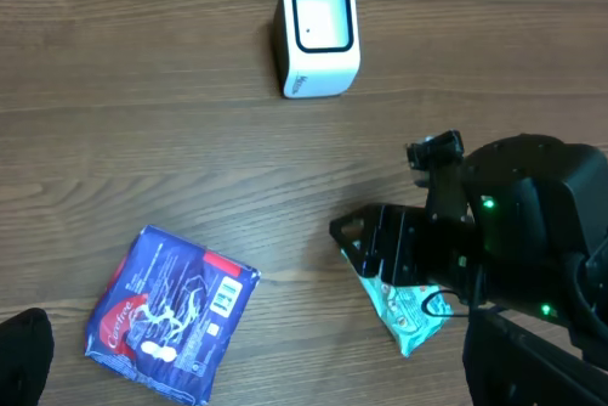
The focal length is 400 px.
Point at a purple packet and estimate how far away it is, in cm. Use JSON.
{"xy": [170, 306], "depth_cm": 34.4}
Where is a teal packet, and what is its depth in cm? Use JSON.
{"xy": [397, 300], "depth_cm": 41.7}
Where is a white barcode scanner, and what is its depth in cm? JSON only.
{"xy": [316, 16], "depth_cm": 44.9}
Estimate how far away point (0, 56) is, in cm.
45.0
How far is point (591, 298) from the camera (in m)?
0.22
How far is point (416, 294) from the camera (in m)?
0.42
